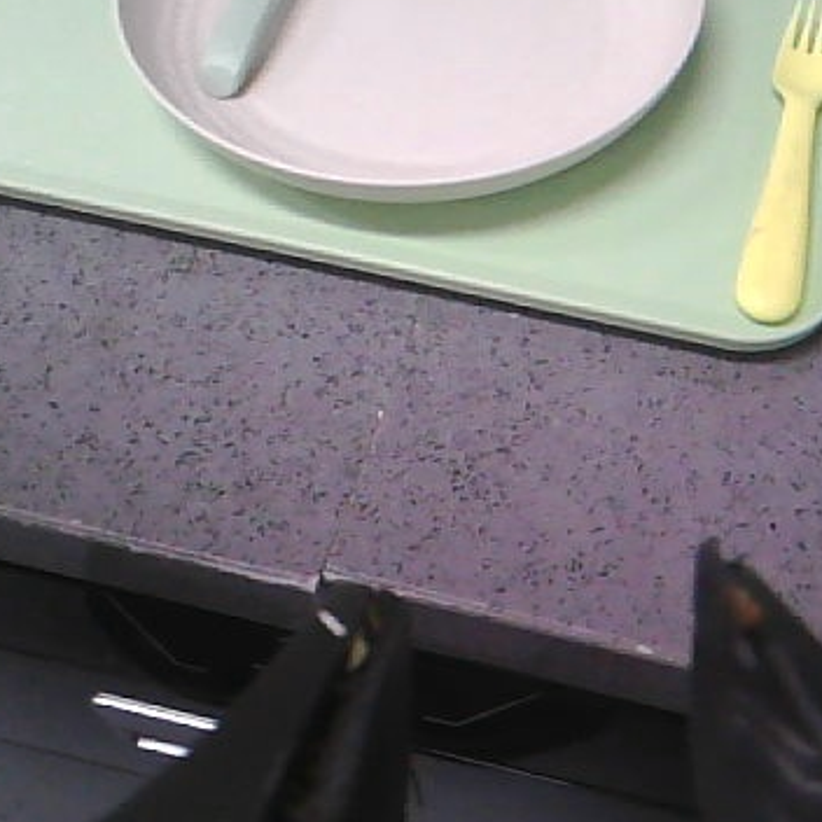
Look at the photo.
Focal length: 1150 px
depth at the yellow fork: 456 millimetres.
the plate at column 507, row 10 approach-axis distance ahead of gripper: 397 millimetres.
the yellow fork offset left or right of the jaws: 106 millimetres to the right.
